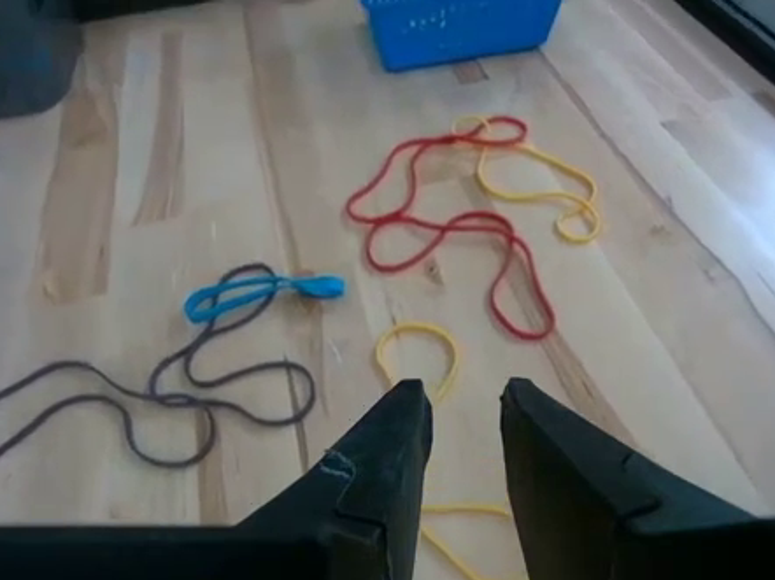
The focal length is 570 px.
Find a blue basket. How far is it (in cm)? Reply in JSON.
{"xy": [430, 32], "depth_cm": 40.1}
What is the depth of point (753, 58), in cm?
40.9
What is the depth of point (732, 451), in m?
0.238
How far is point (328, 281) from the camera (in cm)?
29.2
